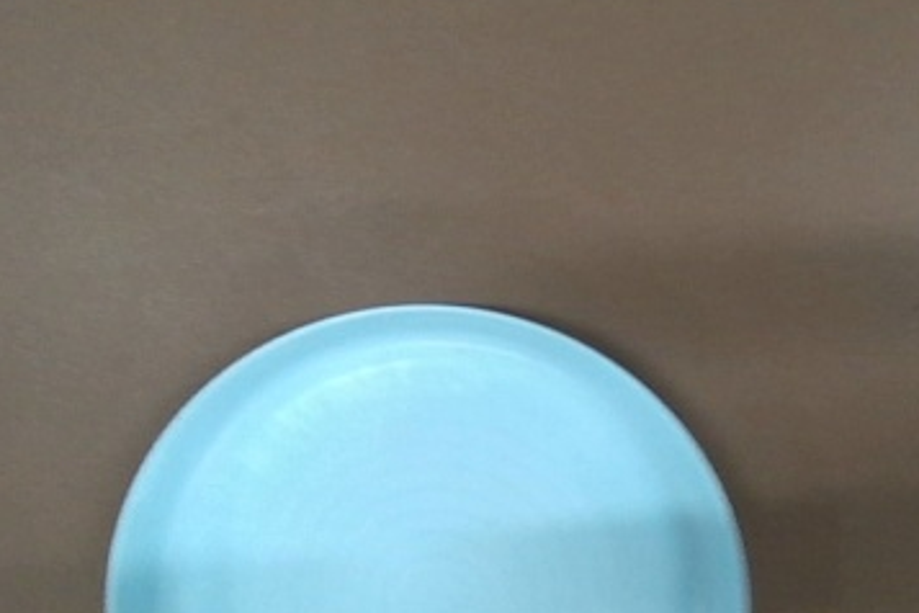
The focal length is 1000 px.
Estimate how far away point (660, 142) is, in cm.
29.3
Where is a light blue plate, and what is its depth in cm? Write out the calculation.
Position in the image: (413, 508)
Opposite edges: (109, 600), (711, 473)
Size in pixels = sqrt((711 - 109)^2 + (600 - 473)^2) = 615 px
Real size: about 17.8 cm
Depth = focal length * real size / size in pixels = 1000 * 17.8 / 615 = 28.9 cm
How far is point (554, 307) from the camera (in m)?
0.298
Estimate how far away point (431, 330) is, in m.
0.284
